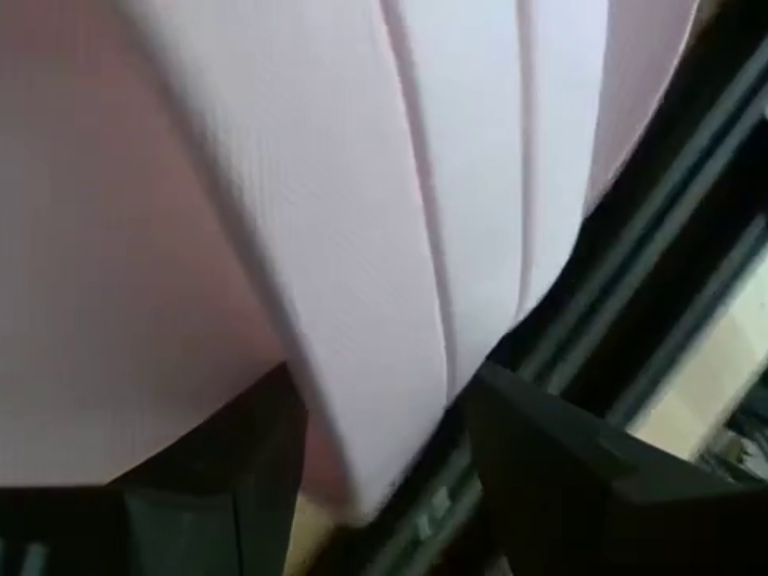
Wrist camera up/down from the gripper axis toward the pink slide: Up
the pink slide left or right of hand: Left
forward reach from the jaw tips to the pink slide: 0.3 inches
